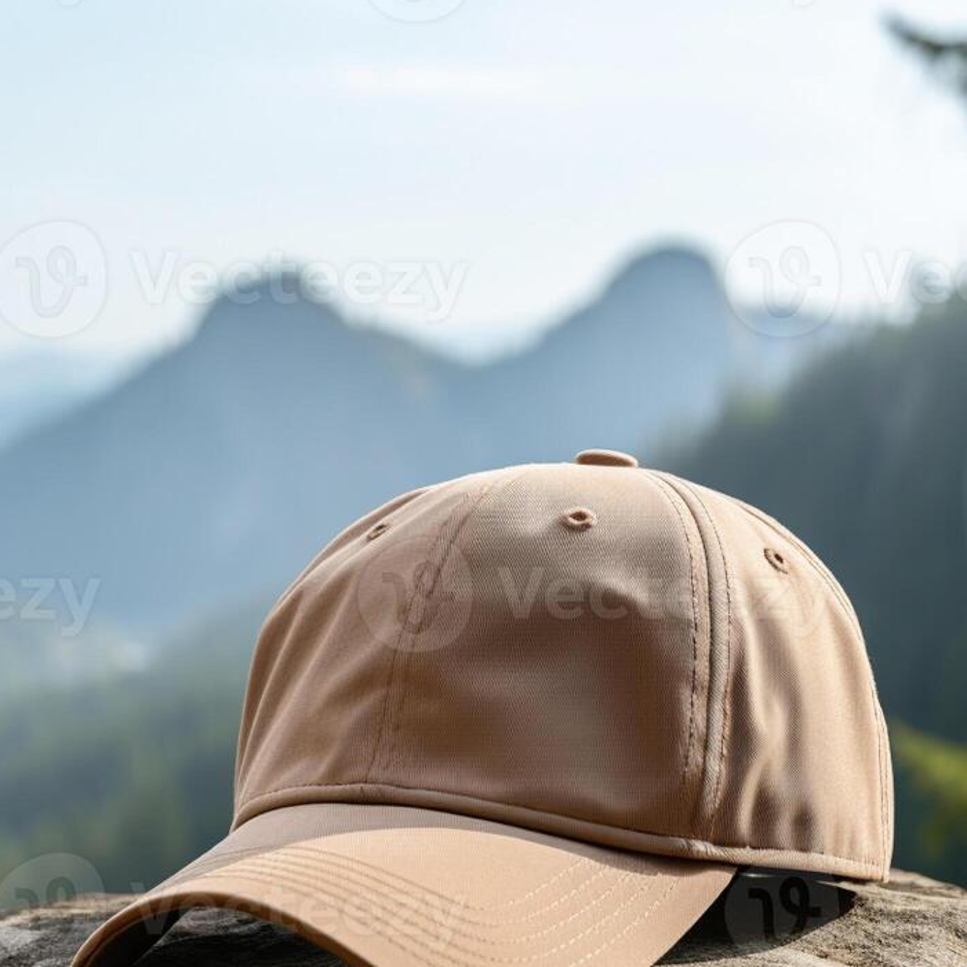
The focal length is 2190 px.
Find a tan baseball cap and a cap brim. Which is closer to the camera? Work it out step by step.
Tan baseball cap: pixel (540, 738), depth ≈ 59.5 cm
Cap brim: pixel (435, 908), depth ≈ 53.6 cm
Comparison: 53.6 < 59.5
Answer: cap brim
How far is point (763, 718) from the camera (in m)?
0.617
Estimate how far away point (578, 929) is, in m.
0.550
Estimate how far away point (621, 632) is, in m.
0.616
